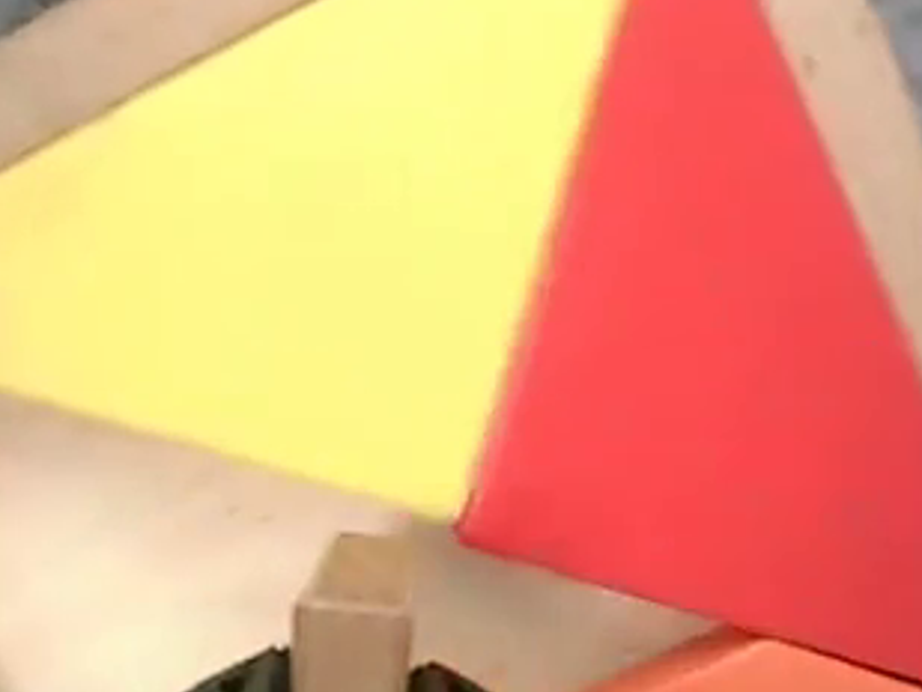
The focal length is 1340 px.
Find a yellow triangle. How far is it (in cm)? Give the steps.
Location: (276, 263)
Endpoints: (206, 56), (453, 513)
Size in pixels = sqrt((453 - 206)^2 + (513 - 56)^2) = 519 px
Physical size: about 4.8 cm
Distance = focal length * physical size / size in pixels = 1340 * 4.8 / 519 = 12.4 cm
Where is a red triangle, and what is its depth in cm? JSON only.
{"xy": [720, 442], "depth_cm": 13.4}
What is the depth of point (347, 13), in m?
0.123
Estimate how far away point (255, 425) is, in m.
0.129
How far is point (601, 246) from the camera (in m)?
0.129
